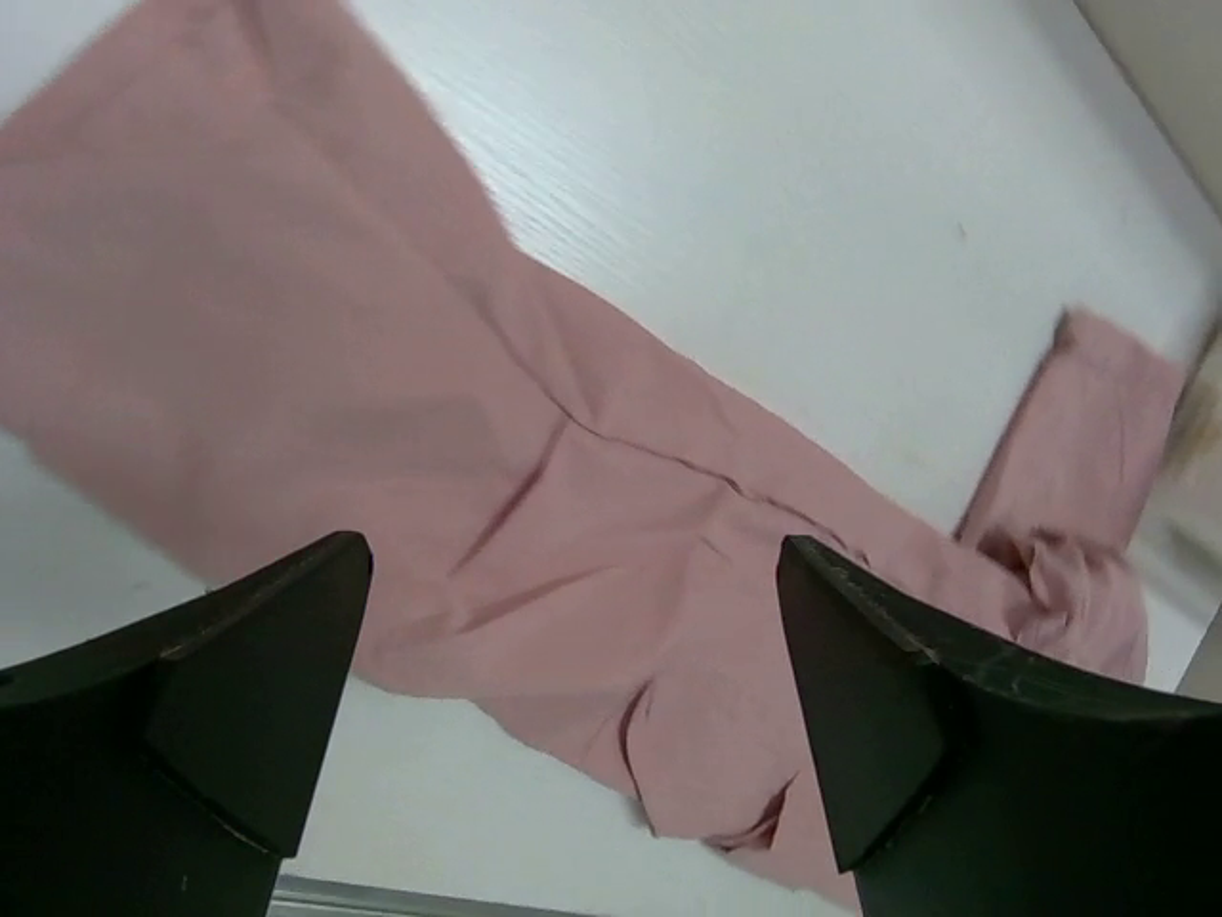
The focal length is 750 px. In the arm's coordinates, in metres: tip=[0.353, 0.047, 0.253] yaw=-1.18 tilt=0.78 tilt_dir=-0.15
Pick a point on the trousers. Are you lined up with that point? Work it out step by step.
Trousers: at (380, 419)
Where the gripper would land, going straight down: (359, 394)
Offset right in the picture ≈ 0.010 m
Offset up in the picture ≈ -0.013 m
Picture right, in the arm's axes = (cos(yaw), sin(yaw)) = (cos(-1.18), sin(-1.18)) = (0.381, -0.925)
Picture up, in the arm's axes = (-sin(yaw), cos(yaw)) = (0.925, 0.381)
Move = offset right × picture right + offset up × picture up = 0.010 × (0.381, -0.925) + (-0.013) × (0.925, 0.381) = (-0.008, -0.014) m
New position = tip + move = (0.353, 0.047) + (-0.008, -0.014) = (0.345, 0.033) m
Distance to move = √((-0.008)² + (-0.014)²) = 0.016 m
Lined up (within 0.02 m)? 0.016 < 0.02, so yes
